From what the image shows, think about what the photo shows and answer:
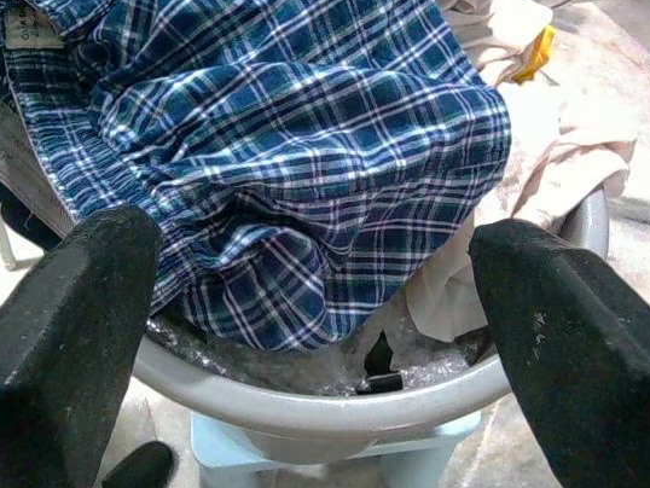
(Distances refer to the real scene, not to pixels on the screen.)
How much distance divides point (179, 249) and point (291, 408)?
0.083 metres

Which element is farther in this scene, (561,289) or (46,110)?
(46,110)

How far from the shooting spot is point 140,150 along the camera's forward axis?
0.653 ft

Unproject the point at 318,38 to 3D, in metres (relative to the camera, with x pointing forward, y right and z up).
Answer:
(0.206, -0.003, 0.088)

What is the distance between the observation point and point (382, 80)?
19.5 cm

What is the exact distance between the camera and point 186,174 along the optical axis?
0.187 metres

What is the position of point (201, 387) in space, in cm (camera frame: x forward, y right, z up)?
(20.5, -5.2, -5.9)

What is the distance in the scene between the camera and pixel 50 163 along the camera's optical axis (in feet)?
0.662

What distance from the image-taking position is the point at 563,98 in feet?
0.974

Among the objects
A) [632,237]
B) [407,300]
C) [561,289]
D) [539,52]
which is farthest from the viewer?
[632,237]

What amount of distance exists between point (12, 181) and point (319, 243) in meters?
0.163

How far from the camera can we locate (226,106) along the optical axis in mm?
191

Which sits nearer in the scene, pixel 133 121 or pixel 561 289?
pixel 561 289

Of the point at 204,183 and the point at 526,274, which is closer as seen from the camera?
the point at 526,274

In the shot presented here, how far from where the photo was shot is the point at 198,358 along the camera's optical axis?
225 mm

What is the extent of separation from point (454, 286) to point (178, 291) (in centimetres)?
14.1

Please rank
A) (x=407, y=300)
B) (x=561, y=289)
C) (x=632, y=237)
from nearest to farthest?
(x=561, y=289) < (x=407, y=300) < (x=632, y=237)

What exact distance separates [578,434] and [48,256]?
0.084 m

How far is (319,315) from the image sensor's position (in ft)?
0.715

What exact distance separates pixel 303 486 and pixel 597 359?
2.540 feet

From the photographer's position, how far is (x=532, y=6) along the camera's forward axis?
321 millimetres

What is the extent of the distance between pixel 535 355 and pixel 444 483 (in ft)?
2.532

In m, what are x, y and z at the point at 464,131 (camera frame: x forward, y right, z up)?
(0.202, 0.058, 0.047)
